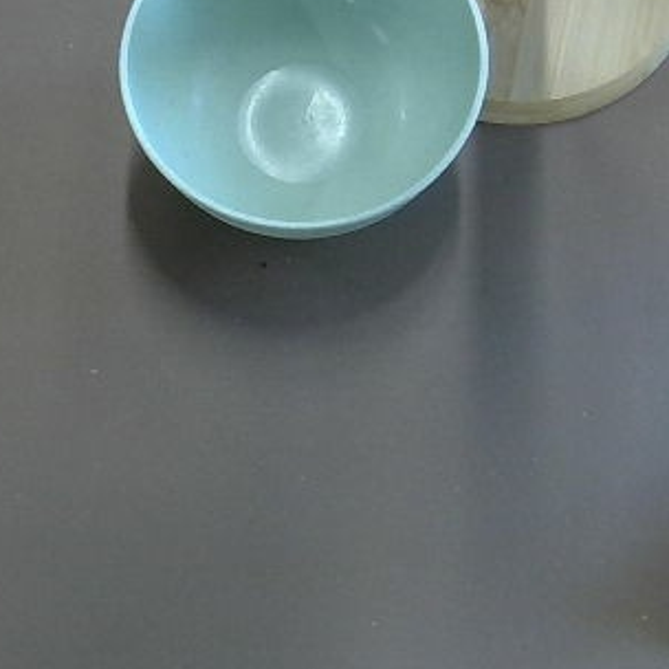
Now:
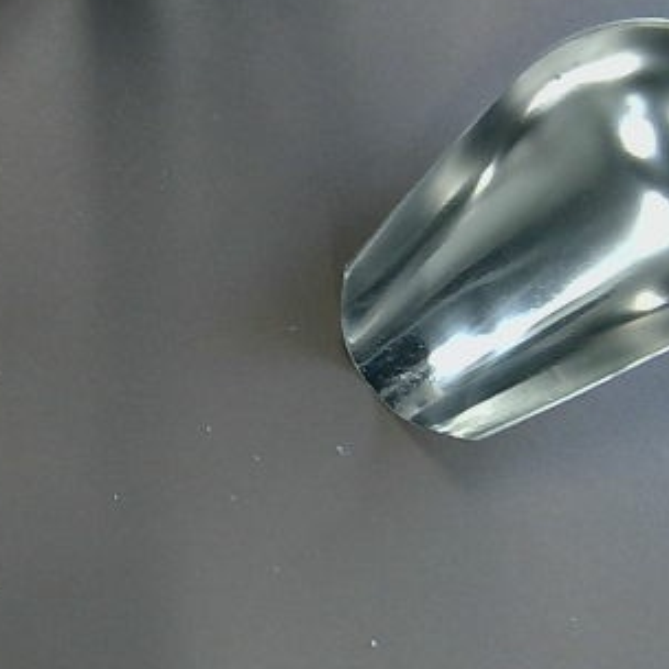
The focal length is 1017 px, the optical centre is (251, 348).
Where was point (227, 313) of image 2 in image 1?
[585, 597]
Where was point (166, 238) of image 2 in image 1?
[533, 521]
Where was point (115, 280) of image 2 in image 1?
[485, 553]
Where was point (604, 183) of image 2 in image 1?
out of view
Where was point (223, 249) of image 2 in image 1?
[584, 537]
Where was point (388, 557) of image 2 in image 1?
out of view
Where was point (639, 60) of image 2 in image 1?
out of view
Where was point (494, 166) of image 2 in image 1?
out of view
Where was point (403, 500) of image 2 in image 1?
out of view
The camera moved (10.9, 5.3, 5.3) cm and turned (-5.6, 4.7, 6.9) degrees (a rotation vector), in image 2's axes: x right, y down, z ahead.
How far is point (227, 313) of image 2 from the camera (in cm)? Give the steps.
In image 1: (585, 597)
Lens distortion: small
With the camera's turn undone = (585, 597) rotated by (5.6, -4.7, -6.9) degrees = (510, 454)
Shift in x = 510 − 227 = 283 px
Pixels from centre = 510 − 251 = 259 px
Depth = (focal length × move right − pixels from centre × move ahead) / shift = (1017 × 10.9 − 259 × 5.3) / 283 = (11085.3 − 1372.7) / 283 = 9712.6 / 283 = 34.3 cm
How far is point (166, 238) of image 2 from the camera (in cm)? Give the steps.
In image 1: (533, 521)
Lens distortion: small
With the camera's turn undone = (533, 521) rotated by (5.6, -4.7, -6.9) degrees = (455, 389)
Shift in x = 455 − 166 = 289 px
Pixels from centre = 455 − 251 = 204 px
Depth = (focal length × move right − pixels from centre × move ahead) / shift = (1017 × 10.9 − 204 × 5.3) / 289 = (11085.3 − 1081.2) / 289 = 10004.1 / 289 = 34.6 cm
